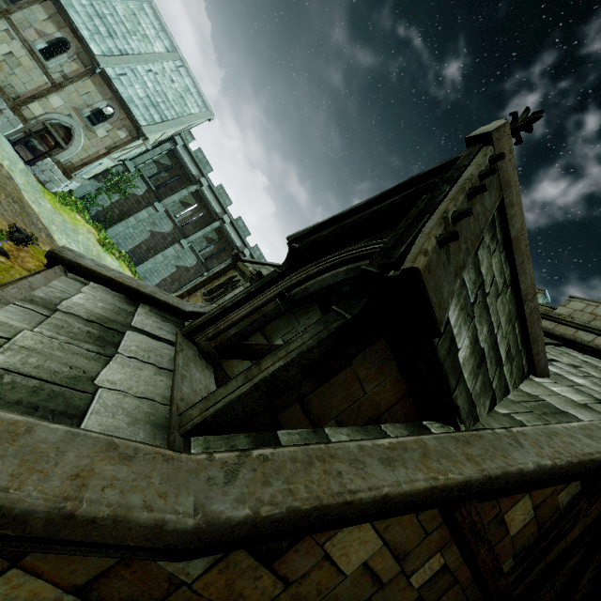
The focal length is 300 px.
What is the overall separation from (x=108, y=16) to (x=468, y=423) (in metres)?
30.2

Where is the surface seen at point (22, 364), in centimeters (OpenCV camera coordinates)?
(-225, 52, 243)

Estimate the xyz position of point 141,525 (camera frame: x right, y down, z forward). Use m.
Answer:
(-0.85, 1.20, 1.60)

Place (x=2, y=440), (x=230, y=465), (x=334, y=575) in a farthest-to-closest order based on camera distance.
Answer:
(x=334, y=575) > (x=230, y=465) > (x=2, y=440)

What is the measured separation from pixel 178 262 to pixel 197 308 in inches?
988

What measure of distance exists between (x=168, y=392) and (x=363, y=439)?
205cm

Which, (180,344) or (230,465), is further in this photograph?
(180,344)

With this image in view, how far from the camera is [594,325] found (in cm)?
955

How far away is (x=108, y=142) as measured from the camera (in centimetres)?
2072

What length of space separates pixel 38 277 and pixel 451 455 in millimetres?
5198

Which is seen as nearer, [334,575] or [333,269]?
[334,575]

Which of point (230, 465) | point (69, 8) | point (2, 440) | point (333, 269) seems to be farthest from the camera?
point (69, 8)

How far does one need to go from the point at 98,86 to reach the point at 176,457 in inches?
1039

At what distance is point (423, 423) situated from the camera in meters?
3.61

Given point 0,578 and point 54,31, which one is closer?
point 0,578

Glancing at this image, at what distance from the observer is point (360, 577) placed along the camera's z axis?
2.82 meters

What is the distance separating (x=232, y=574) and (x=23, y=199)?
71.4ft

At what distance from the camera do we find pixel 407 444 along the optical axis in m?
2.87

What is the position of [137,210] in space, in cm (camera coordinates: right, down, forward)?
(-1423, -783, 2625)

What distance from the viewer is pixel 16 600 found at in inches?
67.4

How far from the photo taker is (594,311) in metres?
10.1

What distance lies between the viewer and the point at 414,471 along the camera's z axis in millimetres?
2525

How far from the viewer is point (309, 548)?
8.09 feet
